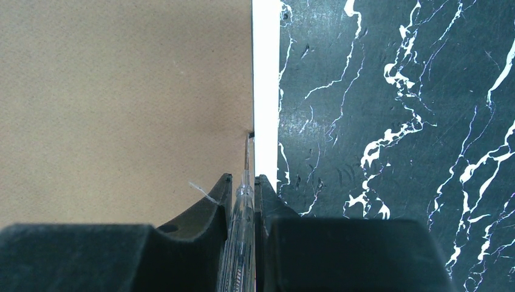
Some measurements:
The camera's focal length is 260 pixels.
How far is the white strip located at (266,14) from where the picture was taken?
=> Approx. 7.4 in.
